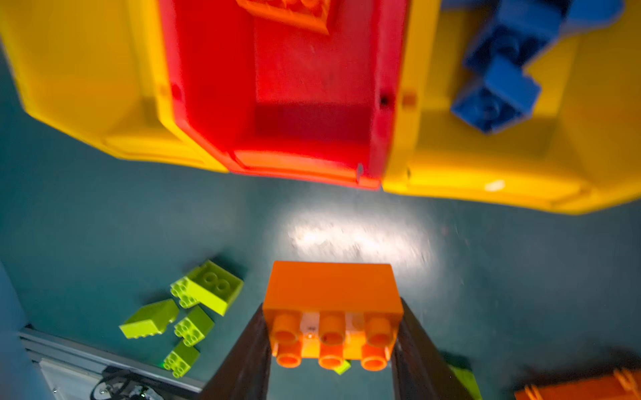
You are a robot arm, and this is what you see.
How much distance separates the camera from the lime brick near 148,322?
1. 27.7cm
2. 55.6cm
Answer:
1. 27.7cm
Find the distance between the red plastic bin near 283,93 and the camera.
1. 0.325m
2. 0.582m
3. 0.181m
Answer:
3. 0.181m
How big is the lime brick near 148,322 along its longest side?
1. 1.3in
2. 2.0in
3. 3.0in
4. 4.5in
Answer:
3. 3.0in
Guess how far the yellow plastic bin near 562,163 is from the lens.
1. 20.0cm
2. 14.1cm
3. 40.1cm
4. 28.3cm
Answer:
2. 14.1cm
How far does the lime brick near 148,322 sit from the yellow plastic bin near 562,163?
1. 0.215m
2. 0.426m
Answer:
2. 0.426m
